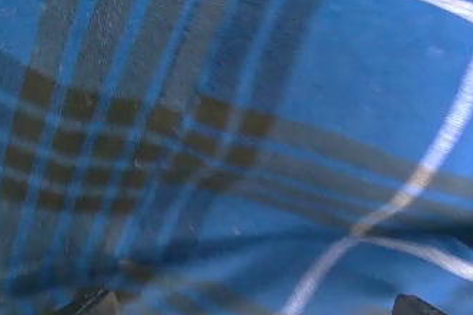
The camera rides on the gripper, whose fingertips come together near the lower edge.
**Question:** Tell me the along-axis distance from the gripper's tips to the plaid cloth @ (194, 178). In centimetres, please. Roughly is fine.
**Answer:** Estimated 3 cm.

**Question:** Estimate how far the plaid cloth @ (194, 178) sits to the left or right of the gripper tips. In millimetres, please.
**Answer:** Maybe 16 mm left.

